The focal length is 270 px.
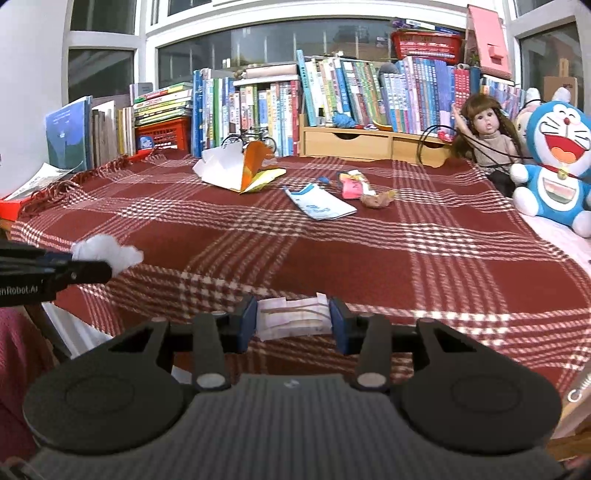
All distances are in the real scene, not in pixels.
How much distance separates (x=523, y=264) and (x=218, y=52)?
4.072ft

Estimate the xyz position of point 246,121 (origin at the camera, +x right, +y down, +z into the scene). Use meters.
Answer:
(-0.145, -0.356, 0.802)

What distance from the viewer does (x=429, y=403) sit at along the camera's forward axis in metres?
0.045

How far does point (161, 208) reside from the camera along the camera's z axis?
387mm

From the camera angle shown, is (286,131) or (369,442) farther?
(286,131)

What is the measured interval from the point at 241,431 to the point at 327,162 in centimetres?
67.0

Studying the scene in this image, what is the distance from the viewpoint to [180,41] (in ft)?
2.945

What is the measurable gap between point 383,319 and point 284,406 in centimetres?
5.3

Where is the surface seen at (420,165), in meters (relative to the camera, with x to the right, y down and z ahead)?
(0.329, -0.179, 0.637)

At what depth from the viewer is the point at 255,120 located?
2.629 feet

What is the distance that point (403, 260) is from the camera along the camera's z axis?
9.82 inches

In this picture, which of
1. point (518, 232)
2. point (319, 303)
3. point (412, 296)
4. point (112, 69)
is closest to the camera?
point (319, 303)

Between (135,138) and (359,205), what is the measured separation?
2.843 ft

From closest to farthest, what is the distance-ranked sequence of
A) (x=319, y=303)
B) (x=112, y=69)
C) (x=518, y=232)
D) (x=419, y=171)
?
(x=319, y=303) → (x=518, y=232) → (x=419, y=171) → (x=112, y=69)

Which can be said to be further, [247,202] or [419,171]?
[419,171]

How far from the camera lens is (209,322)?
8.6 centimetres

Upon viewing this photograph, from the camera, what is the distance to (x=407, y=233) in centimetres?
29.7

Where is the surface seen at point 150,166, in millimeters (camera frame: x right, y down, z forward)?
(-395, -192, 678)

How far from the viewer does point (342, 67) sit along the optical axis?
697 mm

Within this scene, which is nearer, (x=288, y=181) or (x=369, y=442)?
(x=369, y=442)

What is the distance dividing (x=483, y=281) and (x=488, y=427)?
22.1cm

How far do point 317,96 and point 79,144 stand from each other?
2.319ft

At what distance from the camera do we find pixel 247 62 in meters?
0.961
